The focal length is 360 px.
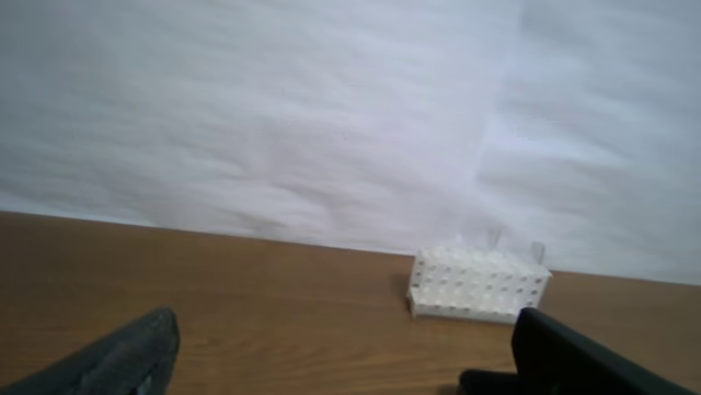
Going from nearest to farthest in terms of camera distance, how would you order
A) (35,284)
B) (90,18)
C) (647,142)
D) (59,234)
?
(35,284) < (90,18) < (59,234) < (647,142)

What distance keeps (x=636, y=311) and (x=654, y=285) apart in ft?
0.522

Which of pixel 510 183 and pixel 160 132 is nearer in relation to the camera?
pixel 160 132

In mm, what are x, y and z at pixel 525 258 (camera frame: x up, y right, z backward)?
(-88, 267, -521)

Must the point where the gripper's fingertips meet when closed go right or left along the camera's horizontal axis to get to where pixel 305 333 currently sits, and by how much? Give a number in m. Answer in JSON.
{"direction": "left", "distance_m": 0.049}

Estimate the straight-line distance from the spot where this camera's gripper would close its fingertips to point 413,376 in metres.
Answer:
0.356

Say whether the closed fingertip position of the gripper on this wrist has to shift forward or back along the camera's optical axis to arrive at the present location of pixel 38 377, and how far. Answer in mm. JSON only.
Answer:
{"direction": "back", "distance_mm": 36}

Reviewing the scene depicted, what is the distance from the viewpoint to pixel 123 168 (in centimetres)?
60.6

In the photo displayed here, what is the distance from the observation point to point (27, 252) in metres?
0.516

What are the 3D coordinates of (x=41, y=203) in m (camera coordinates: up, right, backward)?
(-0.009, -0.537, -0.622)

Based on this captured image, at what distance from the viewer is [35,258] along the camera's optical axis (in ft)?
1.654

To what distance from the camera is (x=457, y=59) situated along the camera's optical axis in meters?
0.568

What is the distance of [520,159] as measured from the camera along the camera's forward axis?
63.0 cm

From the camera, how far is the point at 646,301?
645mm

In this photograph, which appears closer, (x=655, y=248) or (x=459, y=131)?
(x=459, y=131)

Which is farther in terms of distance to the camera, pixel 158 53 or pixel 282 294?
pixel 158 53

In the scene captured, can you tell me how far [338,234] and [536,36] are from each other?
1.527 ft

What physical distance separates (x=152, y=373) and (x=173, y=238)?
582mm

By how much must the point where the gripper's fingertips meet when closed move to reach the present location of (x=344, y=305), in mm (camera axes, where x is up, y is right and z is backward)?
(-117, 0, -410)

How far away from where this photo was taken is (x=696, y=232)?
69.2 centimetres

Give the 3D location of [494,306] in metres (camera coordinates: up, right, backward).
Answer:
(-0.154, 0.215, -0.505)

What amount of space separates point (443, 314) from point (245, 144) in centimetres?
41.2

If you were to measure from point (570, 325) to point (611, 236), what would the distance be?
10.40 inches

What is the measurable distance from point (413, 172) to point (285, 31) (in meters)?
0.313

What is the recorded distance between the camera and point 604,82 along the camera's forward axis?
23.21 inches

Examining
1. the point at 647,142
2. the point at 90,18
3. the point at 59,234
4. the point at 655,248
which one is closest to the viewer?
the point at 90,18

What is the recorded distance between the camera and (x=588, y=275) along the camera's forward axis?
709 millimetres
